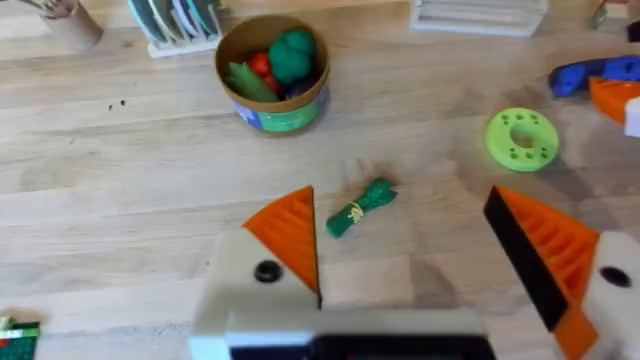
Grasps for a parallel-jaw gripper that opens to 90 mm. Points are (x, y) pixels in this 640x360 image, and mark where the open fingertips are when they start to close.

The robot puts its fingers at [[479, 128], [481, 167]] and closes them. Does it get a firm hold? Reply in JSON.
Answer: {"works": false, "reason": "slips"}

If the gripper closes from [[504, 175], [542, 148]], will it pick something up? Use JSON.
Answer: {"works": false, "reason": "finger_hits_object"}

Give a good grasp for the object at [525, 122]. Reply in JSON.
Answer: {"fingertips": [[485, 117], [518, 142]]}

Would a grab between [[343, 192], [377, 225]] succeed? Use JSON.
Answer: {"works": true}

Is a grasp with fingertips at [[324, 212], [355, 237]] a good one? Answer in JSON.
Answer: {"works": true}

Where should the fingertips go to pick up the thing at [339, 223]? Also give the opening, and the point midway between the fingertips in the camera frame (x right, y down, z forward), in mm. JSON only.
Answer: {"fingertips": [[346, 198], [369, 222]], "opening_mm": 42, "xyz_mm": [51, 33, 457]}

